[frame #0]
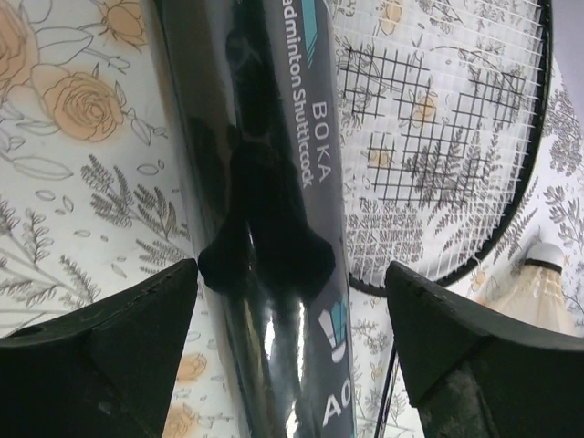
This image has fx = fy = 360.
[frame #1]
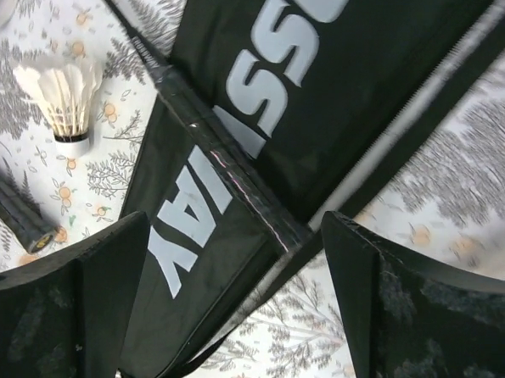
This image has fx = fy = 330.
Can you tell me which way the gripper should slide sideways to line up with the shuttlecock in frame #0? Right
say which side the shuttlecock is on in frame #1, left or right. Left
